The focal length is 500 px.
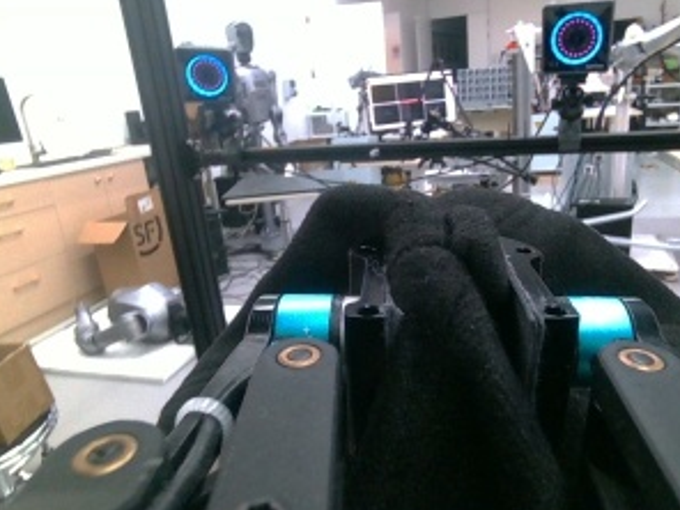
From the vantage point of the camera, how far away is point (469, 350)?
77 mm

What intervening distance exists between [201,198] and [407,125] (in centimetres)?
179.3

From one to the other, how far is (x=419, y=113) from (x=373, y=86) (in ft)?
1.040

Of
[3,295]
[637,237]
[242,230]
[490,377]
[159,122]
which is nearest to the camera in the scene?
[490,377]

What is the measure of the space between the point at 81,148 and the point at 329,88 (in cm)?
240.0

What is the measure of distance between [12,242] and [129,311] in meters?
0.749

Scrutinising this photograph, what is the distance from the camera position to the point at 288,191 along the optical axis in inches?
84.91

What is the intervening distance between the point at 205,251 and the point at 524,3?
14.950ft

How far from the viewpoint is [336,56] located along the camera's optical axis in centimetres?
488.5

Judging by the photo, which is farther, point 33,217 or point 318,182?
point 33,217

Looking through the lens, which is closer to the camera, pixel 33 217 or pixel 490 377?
pixel 490 377

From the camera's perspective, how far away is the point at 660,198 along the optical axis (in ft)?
13.682

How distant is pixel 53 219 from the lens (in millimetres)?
2803

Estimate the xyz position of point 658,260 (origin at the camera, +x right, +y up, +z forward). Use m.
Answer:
(1.979, -0.035, 2.895)

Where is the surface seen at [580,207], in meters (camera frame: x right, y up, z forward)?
(1.423, 0.280, 2.810)

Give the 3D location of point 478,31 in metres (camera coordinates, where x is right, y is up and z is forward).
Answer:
(1.382, 2.225, 4.790)

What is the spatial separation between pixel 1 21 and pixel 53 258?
1.410 m

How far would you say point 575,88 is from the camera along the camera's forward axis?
3.158ft

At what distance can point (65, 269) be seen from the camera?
2.869 metres

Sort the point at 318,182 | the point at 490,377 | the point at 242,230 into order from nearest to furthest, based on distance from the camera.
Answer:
the point at 490,377 < the point at 318,182 < the point at 242,230

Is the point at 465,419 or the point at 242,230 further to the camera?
the point at 242,230

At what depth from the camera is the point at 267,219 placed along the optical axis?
3890 millimetres

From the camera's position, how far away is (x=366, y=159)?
1207 millimetres
